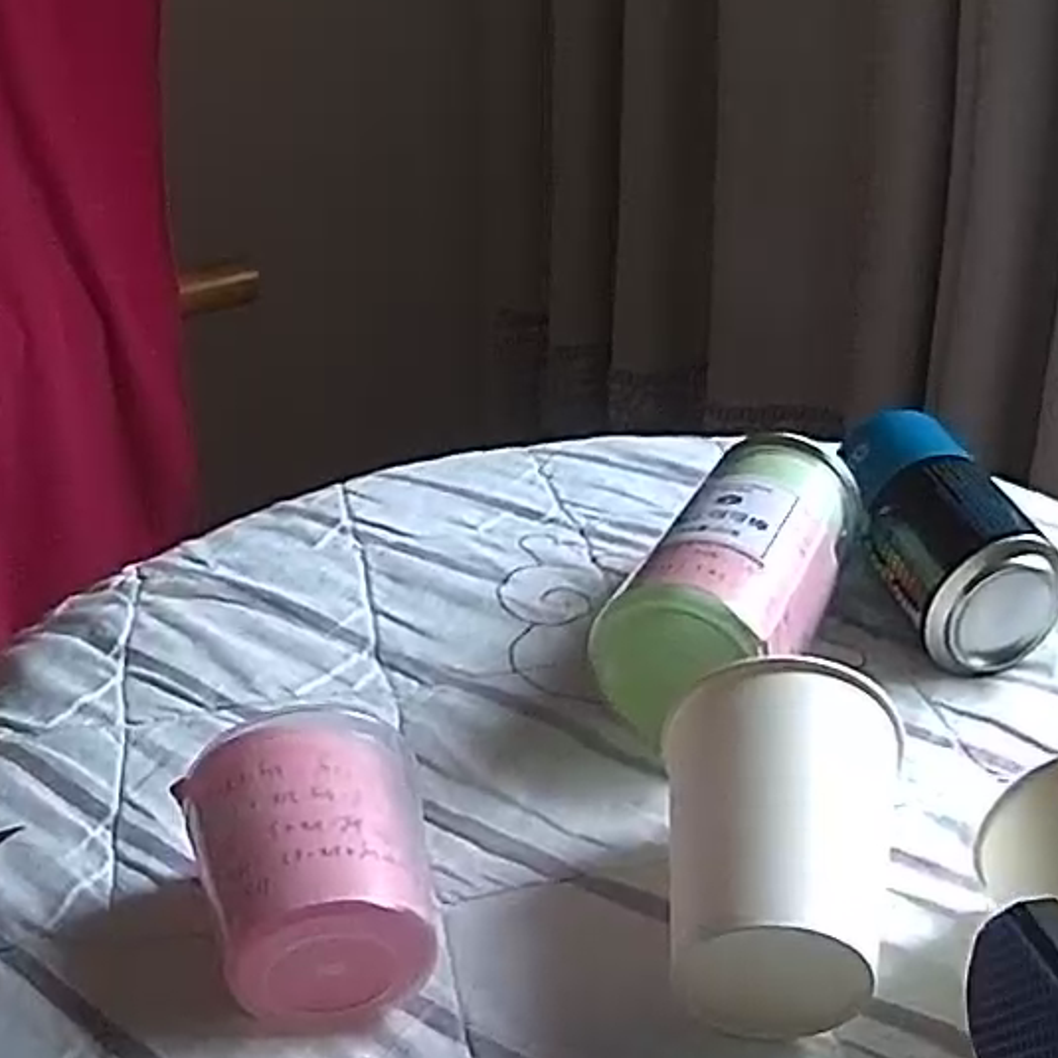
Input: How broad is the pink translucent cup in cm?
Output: around 5.8 centimeters
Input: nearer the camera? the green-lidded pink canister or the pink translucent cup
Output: the pink translucent cup
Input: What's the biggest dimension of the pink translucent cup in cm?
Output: around 8.4 centimeters
